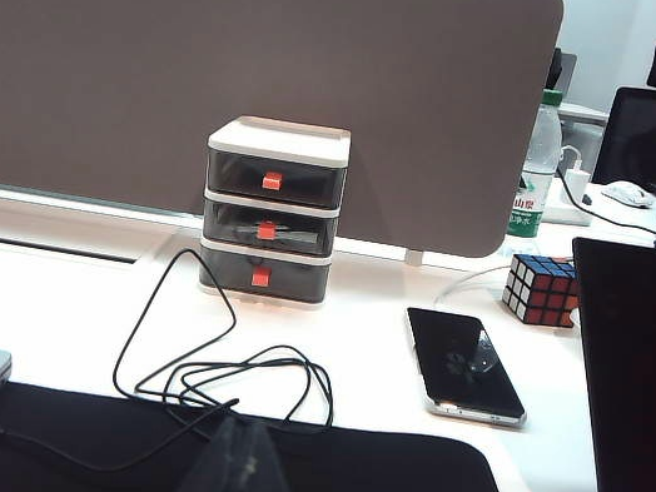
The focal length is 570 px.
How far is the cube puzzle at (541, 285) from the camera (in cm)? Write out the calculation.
Physical span: about 7.2 cm
Edges: (538, 323), (544, 257)
Span in pixels = sqrt((544 - 538)^2 + (323 - 257)^2) = 66 px
Distance = focal length * physical span / span in pixels = 570 * 7.2 / 66 = 62.2 cm
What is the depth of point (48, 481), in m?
0.324
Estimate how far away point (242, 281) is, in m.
0.577
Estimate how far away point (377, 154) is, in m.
0.684
